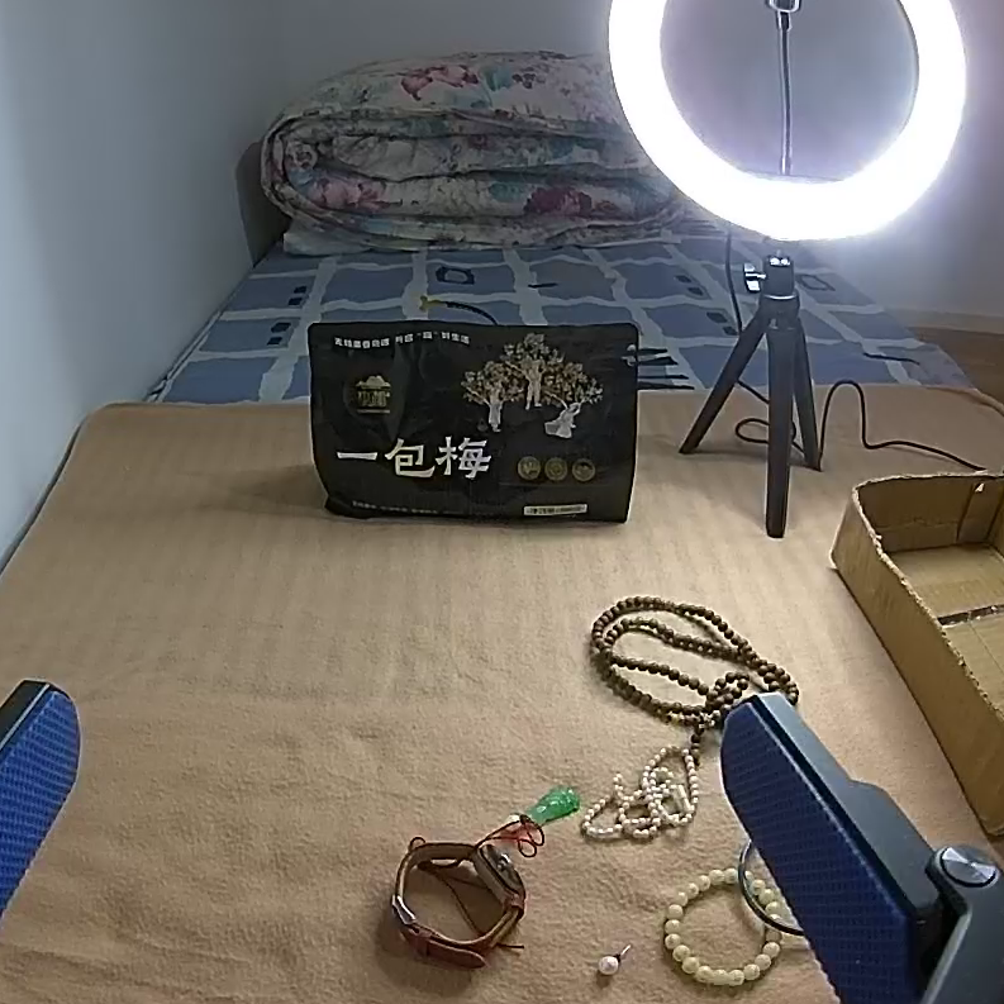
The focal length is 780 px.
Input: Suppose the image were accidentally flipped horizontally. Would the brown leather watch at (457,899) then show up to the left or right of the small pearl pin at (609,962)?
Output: right
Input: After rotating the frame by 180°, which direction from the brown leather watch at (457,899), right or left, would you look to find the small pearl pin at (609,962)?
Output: left
